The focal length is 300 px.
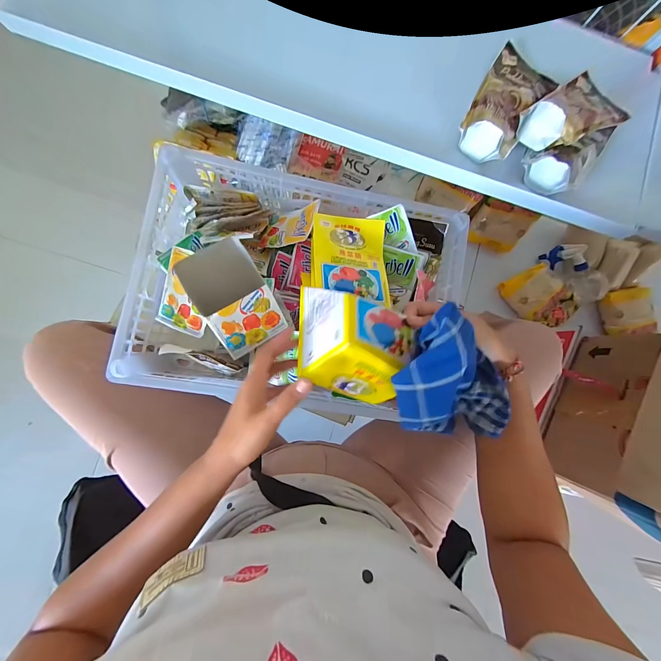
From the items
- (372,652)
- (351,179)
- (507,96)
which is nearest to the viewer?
(372,652)

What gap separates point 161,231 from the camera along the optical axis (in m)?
0.416

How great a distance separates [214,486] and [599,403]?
0.675 metres

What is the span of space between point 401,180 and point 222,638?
88.5 centimetres

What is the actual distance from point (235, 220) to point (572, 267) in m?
0.902

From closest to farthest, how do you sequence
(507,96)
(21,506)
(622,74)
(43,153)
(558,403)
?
1. (507,96)
2. (622,74)
3. (558,403)
4. (43,153)
5. (21,506)

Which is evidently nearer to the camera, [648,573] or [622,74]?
[648,573]

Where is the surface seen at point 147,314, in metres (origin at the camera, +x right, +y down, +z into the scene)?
(-0.255, -0.023, 0.415)

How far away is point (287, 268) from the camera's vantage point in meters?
0.467

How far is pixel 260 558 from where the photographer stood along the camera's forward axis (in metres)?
0.217

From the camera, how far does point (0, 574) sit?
151.1 centimetres

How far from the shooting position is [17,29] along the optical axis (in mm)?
367

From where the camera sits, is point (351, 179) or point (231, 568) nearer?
point (231, 568)

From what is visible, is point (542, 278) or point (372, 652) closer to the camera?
point (372, 652)

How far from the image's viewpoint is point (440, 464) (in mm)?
431

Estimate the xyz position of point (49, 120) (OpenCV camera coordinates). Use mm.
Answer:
(-1047, -780, 1108)

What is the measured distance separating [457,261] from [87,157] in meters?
1.614

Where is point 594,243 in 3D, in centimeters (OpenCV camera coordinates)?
(74.1, -24.5, 83.5)

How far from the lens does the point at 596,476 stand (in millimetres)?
505

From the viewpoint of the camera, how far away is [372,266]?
0.400 metres

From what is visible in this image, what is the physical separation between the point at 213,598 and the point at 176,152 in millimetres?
469

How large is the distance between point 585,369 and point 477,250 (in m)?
0.398

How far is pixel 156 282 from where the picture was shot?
16.46 inches
